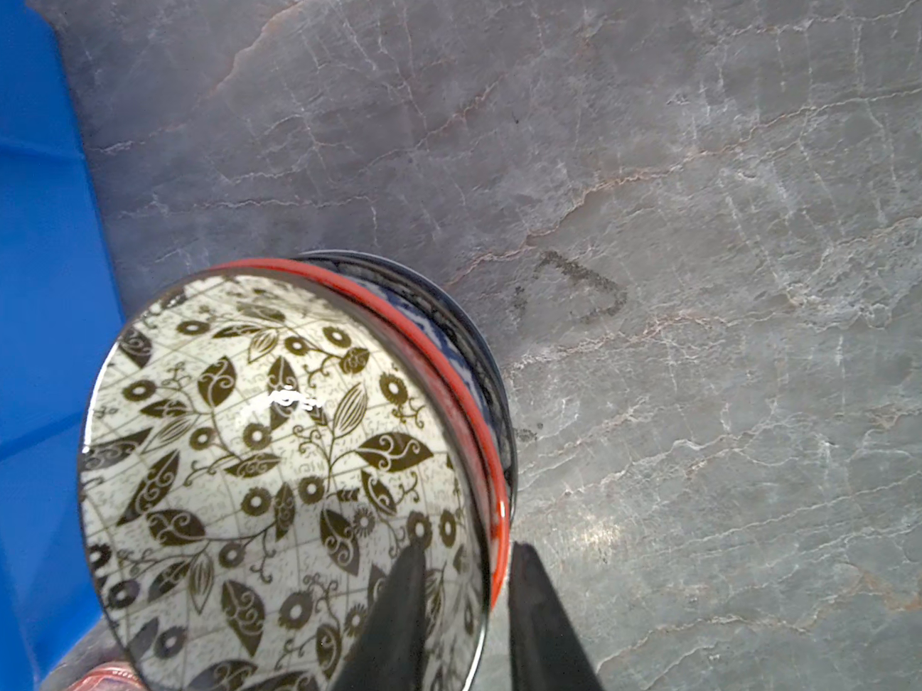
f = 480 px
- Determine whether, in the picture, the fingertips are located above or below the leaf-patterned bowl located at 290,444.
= below
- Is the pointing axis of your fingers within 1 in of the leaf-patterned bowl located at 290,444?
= no
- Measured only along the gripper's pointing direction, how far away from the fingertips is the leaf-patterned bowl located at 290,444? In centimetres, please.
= 6.7
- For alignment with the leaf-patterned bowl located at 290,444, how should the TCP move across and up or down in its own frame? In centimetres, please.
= 5.9 to the left, 2.9 down
